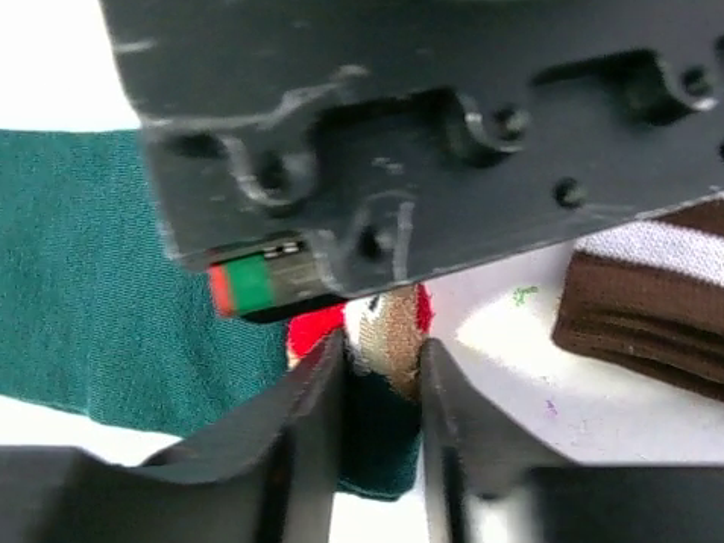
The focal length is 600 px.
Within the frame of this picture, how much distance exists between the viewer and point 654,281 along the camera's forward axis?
135mm

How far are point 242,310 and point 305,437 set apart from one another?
0.174ft

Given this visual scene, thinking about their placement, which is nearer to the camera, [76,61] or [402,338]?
[402,338]

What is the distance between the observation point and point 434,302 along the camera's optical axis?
0.521 feet

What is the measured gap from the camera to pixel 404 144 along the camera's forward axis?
0.06 meters

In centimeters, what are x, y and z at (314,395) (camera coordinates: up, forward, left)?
(-2.3, 11.3, 0.9)

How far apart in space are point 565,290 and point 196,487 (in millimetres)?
109

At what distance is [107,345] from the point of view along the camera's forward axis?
0.18 meters

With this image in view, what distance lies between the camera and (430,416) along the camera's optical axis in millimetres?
124

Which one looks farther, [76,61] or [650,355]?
[76,61]

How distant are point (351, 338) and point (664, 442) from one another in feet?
0.27

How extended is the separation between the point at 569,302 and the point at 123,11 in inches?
4.68

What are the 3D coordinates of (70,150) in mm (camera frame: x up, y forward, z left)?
(37, 190, 90)

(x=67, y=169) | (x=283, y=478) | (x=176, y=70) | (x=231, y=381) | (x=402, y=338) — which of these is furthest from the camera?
(x=67, y=169)

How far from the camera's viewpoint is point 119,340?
0.18 meters

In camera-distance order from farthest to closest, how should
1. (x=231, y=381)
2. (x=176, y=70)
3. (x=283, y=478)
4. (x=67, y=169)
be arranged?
1. (x=67, y=169)
2. (x=231, y=381)
3. (x=283, y=478)
4. (x=176, y=70)

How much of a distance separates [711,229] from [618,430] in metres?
0.05

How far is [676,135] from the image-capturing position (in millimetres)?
60

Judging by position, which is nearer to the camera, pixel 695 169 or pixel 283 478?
pixel 695 169

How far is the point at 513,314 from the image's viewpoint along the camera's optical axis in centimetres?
15.3

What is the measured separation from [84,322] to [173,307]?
33mm

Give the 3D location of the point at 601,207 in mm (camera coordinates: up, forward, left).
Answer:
(7, 59, -24)

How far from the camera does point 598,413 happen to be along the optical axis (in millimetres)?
146
